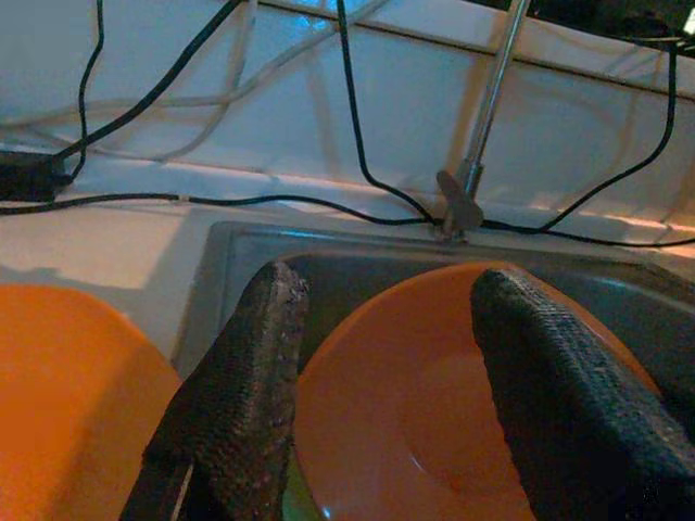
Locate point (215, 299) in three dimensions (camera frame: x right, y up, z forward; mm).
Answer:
(-94, -24, 303)

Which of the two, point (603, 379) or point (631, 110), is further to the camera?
point (631, 110)

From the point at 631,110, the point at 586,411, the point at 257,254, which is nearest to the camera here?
the point at 586,411

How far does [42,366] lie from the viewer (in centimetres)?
19.5

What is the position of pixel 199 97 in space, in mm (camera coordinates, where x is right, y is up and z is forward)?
(-150, 167, 429)

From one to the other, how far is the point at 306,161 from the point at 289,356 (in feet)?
1.406

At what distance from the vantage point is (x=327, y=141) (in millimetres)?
476

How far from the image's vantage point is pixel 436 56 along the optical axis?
460 millimetres

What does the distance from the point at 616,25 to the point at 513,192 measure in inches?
8.28

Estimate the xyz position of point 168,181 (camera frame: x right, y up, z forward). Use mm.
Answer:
(-188, 86, 448)

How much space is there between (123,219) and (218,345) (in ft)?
1.227

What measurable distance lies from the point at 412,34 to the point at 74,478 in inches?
17.60

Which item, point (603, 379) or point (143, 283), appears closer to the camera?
point (603, 379)

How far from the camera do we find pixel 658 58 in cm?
48.1

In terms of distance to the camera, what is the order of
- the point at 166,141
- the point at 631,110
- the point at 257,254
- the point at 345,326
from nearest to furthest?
the point at 345,326 → the point at 257,254 → the point at 166,141 → the point at 631,110

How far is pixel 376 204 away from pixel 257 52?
201 mm

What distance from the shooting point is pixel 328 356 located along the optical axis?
0.885 feet

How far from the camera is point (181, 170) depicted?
0.452 m

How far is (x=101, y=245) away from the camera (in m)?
0.344

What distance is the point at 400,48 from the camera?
449mm

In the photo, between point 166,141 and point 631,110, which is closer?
point 166,141

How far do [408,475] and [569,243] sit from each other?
412 mm

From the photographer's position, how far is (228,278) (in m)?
0.335
